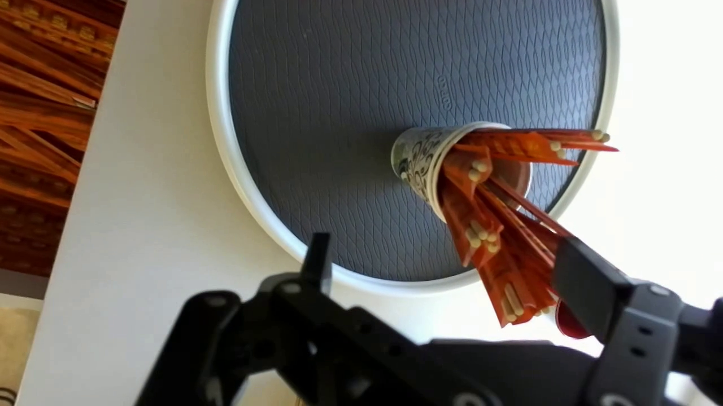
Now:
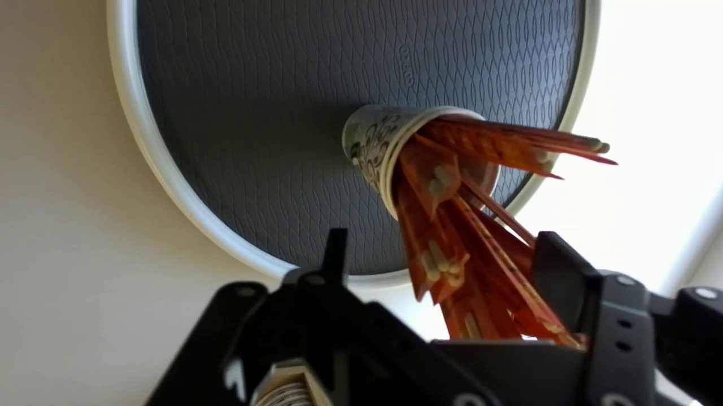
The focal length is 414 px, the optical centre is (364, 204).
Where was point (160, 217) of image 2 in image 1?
[240, 230]
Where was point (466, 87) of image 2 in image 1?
[499, 109]
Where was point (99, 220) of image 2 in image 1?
[193, 233]
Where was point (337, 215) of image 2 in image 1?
[388, 227]
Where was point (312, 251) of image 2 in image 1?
[367, 259]
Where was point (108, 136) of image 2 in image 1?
[202, 163]
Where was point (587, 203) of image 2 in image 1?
[627, 213]
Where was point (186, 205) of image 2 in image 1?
[263, 218]
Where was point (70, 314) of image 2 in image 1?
[167, 315]
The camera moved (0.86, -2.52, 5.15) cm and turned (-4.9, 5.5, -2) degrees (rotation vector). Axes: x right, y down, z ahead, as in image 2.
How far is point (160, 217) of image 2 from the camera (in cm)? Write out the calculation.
In image 1: (240, 230)
Lens distortion: small
Without the rotation = (240, 230) rotated by (4.9, -5.5, 2) degrees = (195, 190)
Parallax in x = 195 − 160 = 35 px
Pixels from centre = 195 − 364 = -169 px
Depth = (focal length × move right − pixels from centre × move ahead) ÷ parallax = (414 × 0.86 − (-169) × 5.15) ÷ 35 = (356.04 − (-870.35)) ÷ 35 = 1226.39 ÷ 35 = 35.0 cm
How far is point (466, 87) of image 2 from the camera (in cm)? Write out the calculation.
In image 1: (499, 109)
Lens distortion: small
Without the rotation = (499, 109) rotated by (4.9, -5.5, 2) degrees = (463, 78)
Parallax in y = 78 − 87 = -9 px, too small to triangulate
Depth ≈ 40.9 cm
